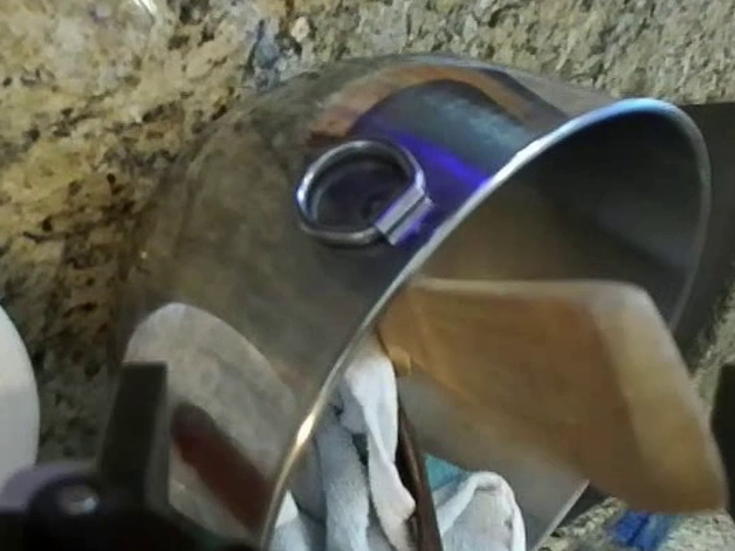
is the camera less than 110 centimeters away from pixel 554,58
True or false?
true
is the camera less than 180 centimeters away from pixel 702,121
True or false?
true
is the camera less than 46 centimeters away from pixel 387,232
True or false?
true
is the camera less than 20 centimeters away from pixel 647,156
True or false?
false
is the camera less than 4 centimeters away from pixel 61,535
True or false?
false
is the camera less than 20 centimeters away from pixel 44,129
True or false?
false
